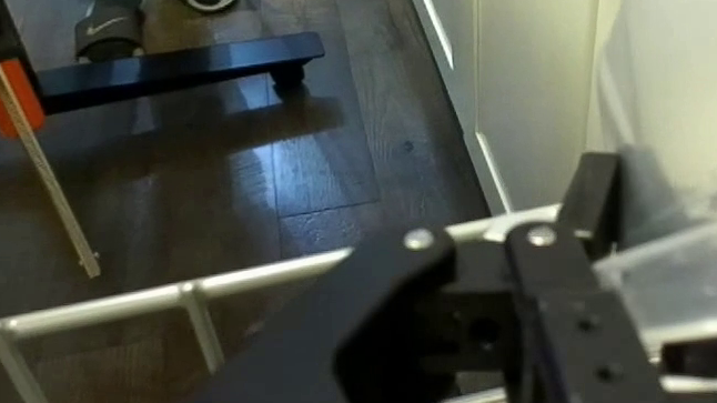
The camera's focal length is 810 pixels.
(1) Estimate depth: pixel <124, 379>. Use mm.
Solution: 1038 millimeters.
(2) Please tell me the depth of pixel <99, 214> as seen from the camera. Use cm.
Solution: 126.0 centimeters.
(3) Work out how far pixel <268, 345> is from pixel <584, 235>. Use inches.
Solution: 2.1 inches.
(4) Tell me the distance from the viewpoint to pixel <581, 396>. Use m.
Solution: 0.085 meters.
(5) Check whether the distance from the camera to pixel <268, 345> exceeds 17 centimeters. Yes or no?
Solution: No.
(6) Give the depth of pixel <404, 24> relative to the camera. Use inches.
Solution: 61.4 inches.
